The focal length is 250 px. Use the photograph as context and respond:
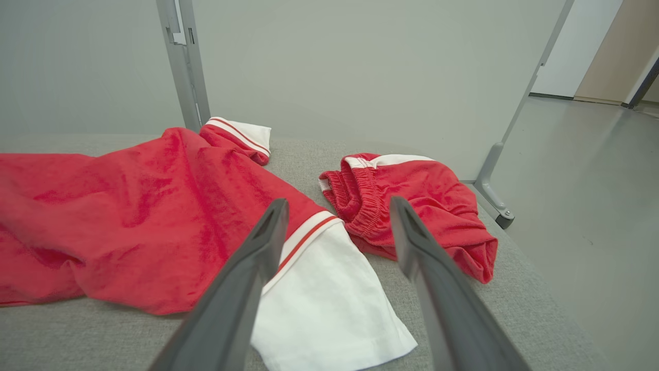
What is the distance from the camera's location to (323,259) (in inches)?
8.25

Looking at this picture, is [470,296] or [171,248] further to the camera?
[171,248]

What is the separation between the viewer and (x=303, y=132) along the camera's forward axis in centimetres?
78.9

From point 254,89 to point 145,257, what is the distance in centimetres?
60.7

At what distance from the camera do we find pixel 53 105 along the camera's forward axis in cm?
64.5

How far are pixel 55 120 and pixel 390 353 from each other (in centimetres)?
98.4

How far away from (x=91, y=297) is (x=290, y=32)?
65.8 cm

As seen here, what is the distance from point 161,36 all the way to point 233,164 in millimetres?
575

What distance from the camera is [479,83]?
0.75 meters

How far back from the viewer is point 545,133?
5.728ft

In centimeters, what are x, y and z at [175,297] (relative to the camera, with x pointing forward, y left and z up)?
(18.2, 11.1, -8.2)

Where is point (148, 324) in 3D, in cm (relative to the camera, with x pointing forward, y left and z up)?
(17.6, 12.9, -10.0)

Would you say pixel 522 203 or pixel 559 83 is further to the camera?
pixel 559 83

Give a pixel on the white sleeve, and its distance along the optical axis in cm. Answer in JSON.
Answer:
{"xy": [330, 298], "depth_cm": 19.3}

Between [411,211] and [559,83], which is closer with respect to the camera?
[411,211]

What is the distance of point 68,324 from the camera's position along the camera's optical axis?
169mm

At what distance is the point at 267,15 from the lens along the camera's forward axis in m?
0.61

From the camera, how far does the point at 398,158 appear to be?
0.982ft
